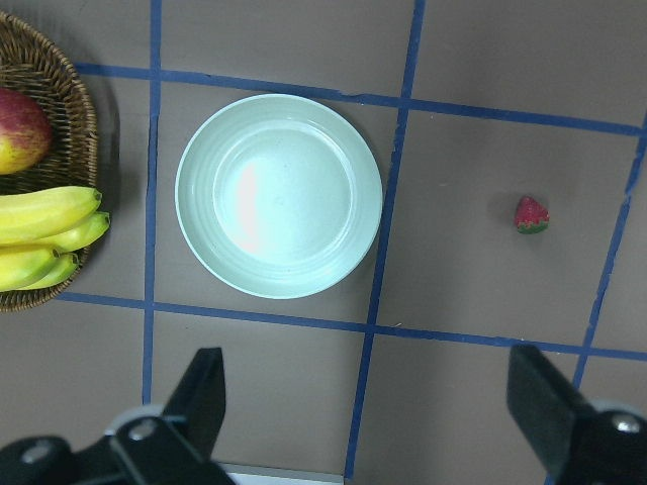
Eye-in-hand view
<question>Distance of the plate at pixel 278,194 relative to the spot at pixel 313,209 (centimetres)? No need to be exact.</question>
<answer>4 centimeters.</answer>
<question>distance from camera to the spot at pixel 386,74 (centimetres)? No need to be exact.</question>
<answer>44 centimeters.</answer>
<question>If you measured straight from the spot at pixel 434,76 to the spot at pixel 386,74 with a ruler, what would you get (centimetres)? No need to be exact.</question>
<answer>4 centimeters.</answer>
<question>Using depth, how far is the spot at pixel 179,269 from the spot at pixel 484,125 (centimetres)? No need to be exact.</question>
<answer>34 centimeters.</answer>
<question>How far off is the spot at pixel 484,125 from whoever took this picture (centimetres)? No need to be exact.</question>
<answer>46 centimeters.</answer>
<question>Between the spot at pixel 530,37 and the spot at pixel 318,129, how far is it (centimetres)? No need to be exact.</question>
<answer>21 centimeters.</answer>
